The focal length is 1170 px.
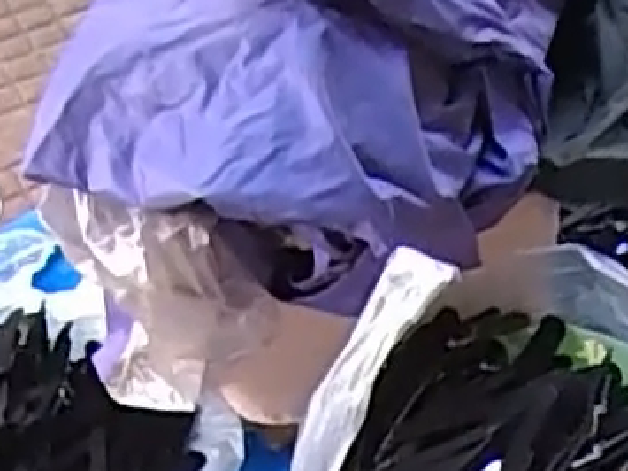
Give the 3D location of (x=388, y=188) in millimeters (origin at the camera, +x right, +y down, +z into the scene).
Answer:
(40, -25, 628)

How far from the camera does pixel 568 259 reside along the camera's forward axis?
0.738m

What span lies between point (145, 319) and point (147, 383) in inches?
3.03

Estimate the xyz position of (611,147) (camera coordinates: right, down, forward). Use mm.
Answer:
(189, -56, 744)

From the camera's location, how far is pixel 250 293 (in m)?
0.684

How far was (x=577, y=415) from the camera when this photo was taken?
70.0cm

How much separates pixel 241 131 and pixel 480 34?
152 millimetres

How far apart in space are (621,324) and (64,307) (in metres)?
0.442

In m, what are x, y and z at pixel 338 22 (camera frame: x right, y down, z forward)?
(0.014, -0.119, 0.654)

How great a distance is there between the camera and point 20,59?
1296 mm

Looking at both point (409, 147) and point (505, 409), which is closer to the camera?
point (409, 147)

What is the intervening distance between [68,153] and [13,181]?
1.608 feet

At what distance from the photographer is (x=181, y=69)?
0.662 meters

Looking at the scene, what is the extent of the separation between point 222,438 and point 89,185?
291mm

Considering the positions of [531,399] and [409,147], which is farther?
[531,399]

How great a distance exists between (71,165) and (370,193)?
178mm

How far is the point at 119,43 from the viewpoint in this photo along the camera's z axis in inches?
27.41

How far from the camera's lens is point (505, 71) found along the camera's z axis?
27.39 inches

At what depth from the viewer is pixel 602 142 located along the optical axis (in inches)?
29.54

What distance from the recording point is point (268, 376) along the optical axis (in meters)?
0.797
